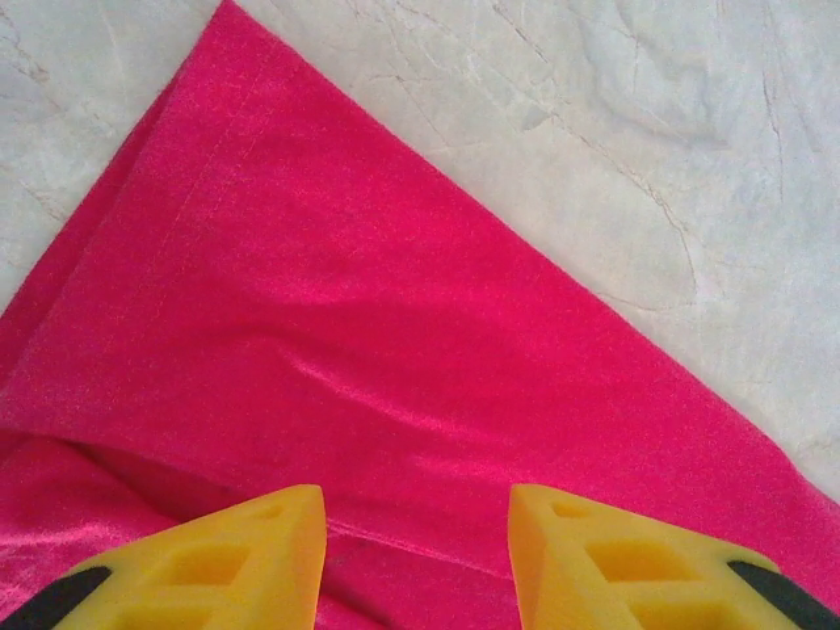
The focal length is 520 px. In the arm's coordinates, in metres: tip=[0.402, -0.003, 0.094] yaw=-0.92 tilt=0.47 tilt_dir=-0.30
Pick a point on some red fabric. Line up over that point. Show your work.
Red fabric: at (272, 305)
Going straight down, the gripper lands at: (327, 394)
Offset right in the image ≈ -0.014 m
Offset up in the image ≈ 0.028 m
Image right, in the arm's axes = (cos(yaw), sin(yaw)) = (cos(-0.92), sin(-0.92)) = (0.606, -0.796)
Image up, in the arm's axes = (-sin(yaw), cos(yaw)) = (0.796, 0.606)
Move = offset right · image right + offset up · image up = -0.014 · (0.606, -0.796) + 0.028 · (0.796, 0.606) = (0.014, 0.028) m
Target = tip + move = (0.402, -0.003) + (0.014, 0.028) = (0.416, 0.025) m
Distance to move = √(0.014² + 0.028²) = 0.031 m
Lined up before moving (within 0.02 m)? 0.031 ≥ 0.02, so no
